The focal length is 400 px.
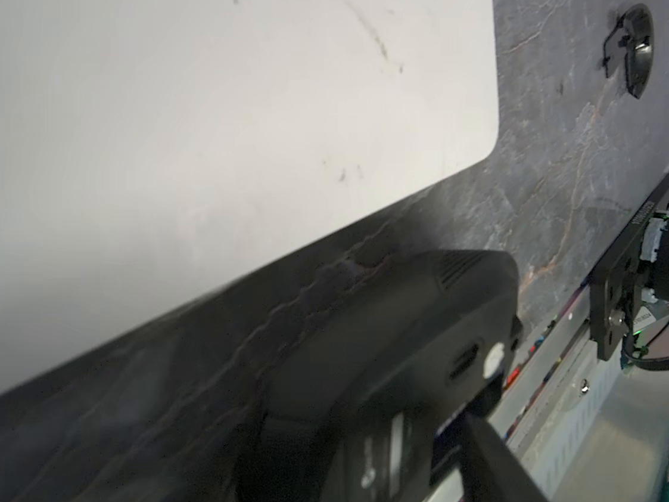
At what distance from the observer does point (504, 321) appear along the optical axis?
0.109 m

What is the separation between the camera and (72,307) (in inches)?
2.53

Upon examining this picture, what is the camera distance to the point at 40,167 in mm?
58

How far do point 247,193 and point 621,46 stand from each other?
9.86 inches

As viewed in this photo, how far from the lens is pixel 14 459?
73mm

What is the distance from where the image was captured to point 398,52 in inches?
3.78

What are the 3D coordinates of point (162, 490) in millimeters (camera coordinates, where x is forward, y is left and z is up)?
(91, 36, -47)

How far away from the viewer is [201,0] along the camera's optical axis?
0.222ft

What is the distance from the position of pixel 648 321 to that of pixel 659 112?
0.150 m

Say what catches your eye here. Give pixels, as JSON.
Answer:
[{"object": "wireless mouse", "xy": [383, 392]}]

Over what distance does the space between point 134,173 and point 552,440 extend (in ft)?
0.888

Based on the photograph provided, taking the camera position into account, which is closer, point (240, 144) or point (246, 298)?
point (240, 144)

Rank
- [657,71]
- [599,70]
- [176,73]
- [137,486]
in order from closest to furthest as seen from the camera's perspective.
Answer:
[176,73] < [137,486] < [599,70] < [657,71]

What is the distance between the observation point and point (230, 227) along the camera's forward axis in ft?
0.253

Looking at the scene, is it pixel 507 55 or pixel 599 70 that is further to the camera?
pixel 599 70

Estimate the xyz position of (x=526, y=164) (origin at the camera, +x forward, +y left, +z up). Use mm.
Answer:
(169, -84, 36)

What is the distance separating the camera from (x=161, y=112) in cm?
6.6

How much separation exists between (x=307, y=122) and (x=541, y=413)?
0.220 meters
